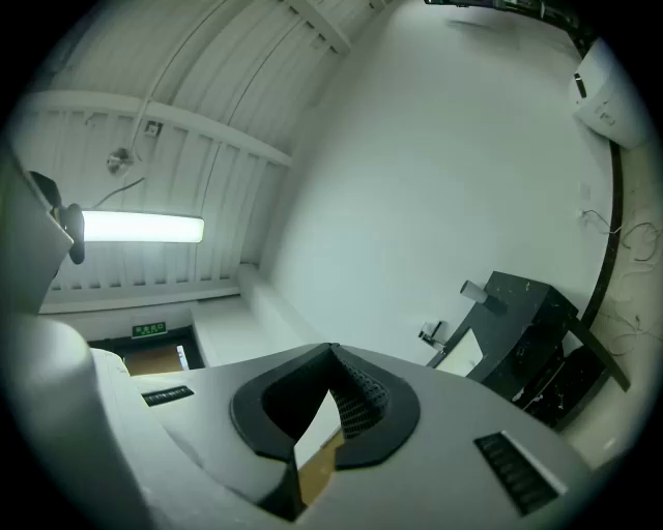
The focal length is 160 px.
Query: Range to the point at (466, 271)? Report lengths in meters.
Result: Around 0.787 meters
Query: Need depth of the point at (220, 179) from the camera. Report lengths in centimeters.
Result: Around 147.0 centimeters
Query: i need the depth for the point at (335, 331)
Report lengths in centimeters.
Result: Around 138.8 centimeters
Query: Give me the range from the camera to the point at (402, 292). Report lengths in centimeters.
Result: Around 103.9 centimeters
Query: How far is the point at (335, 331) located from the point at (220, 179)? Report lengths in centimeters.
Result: Around 209.7 centimeters
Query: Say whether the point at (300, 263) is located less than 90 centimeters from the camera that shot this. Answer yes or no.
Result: No
